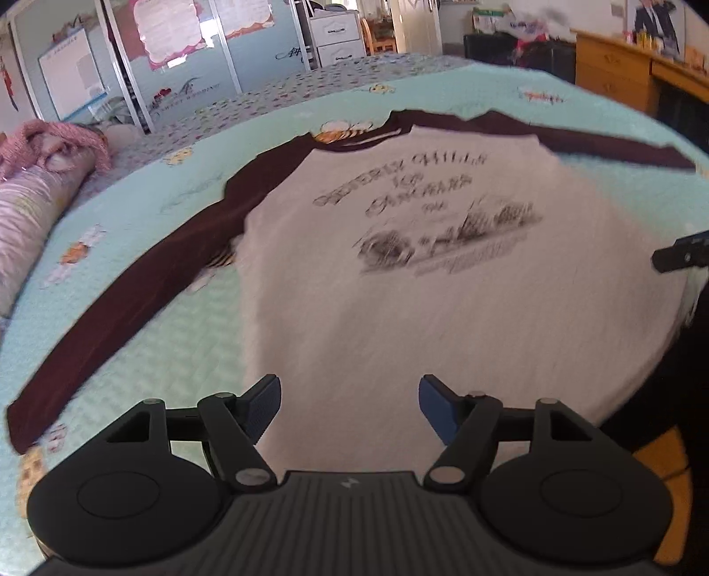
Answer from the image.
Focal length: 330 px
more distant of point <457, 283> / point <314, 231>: Point <314, 231>
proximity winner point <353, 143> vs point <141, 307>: Point <141, 307>
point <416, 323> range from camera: 0.238 metres
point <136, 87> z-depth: 1.537 metres
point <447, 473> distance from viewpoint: 0.060 metres
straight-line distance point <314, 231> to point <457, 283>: 0.152 metres
